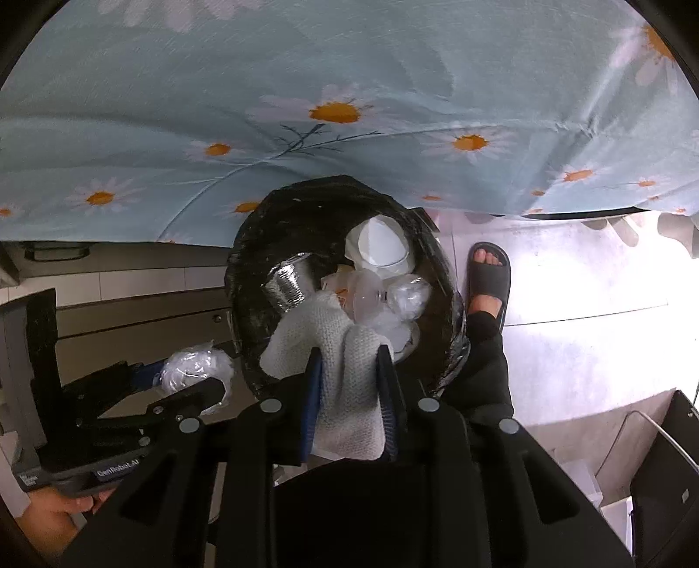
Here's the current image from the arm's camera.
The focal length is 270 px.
- white knit cloth position in the image: <332, 350>
- the spot at pixel <275, 145> depth estimate: 13.3 centimeters.
- can see the daisy-print cloth: YES.
